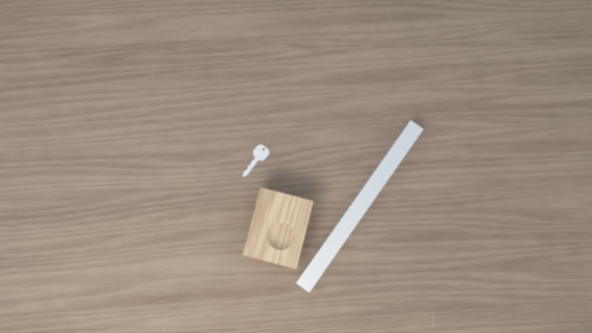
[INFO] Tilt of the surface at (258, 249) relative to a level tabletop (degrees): 0
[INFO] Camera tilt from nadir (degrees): 5
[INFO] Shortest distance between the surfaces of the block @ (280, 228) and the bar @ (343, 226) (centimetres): 1.3
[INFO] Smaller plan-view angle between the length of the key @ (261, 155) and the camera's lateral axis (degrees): 53
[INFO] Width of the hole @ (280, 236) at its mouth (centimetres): 3.5
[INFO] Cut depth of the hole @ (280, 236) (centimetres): 0.9
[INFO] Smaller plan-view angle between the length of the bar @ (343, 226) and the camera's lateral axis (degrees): 54
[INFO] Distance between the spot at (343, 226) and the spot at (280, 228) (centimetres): 8.9
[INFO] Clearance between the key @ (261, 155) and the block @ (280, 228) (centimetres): 2.7
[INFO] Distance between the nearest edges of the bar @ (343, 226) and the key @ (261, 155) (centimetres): 13.2
